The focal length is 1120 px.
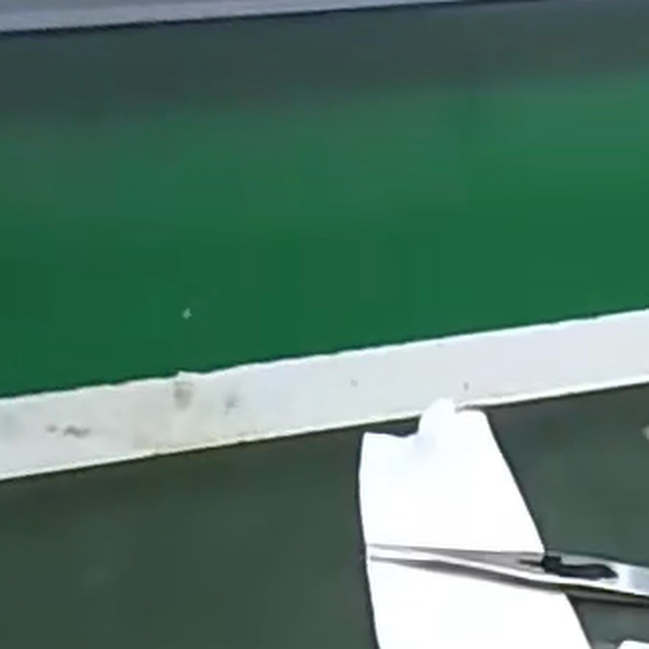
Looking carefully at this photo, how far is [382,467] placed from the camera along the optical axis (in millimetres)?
373

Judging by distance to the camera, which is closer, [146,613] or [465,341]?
[146,613]

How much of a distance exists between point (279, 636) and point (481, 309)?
70.1cm

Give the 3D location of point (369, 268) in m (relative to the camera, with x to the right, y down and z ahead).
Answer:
(0.040, -0.049, 0.991)

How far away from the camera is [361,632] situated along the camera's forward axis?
327mm

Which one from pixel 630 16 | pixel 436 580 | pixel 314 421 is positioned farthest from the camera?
pixel 630 16

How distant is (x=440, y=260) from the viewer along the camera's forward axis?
100.4 centimetres

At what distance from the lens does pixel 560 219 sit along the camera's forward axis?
3.271 feet

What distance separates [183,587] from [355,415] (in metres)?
0.085

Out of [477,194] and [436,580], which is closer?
[436,580]

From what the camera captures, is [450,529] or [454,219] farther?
[454,219]

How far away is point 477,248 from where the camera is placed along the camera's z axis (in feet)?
3.291

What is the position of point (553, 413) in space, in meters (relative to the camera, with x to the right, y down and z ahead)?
(0.080, 0.031, 0.386)

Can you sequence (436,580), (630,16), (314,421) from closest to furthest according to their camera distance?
(436,580)
(314,421)
(630,16)

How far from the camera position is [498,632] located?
0.322m

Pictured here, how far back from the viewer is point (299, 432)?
0.390 meters

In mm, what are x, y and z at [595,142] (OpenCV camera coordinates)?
(241, -162, 983)

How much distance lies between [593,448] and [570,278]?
2.116ft

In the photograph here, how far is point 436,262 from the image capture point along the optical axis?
1.001 metres

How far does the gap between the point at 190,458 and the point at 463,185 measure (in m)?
0.659

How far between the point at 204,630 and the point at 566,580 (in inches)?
4.29

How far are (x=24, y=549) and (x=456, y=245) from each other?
692mm

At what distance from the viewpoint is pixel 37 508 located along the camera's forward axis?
1.221 ft
